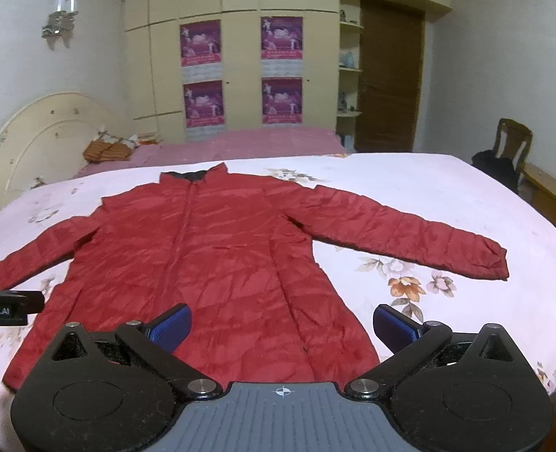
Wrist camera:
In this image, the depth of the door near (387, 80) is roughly 9 feet.
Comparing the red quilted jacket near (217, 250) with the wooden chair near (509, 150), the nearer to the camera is the red quilted jacket.
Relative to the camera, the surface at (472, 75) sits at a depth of 6 feet.
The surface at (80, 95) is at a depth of 5 feet.
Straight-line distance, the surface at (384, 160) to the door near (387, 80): 8 feet.
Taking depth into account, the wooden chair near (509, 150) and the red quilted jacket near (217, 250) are 8 feet apart.
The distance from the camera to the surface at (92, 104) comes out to 5 feet.
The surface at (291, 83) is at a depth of 8 feet.
